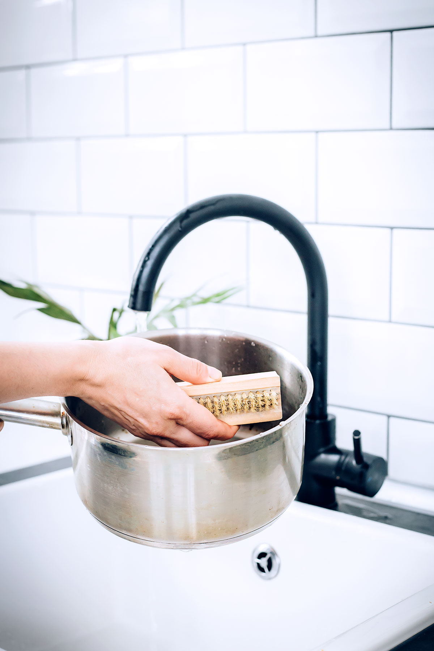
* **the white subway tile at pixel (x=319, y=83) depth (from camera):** 95 cm
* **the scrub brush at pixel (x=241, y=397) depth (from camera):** 70 cm
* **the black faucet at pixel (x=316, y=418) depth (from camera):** 88 cm
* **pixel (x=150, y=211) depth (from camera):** 112 cm
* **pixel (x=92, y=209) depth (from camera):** 117 cm
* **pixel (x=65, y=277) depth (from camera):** 123 cm
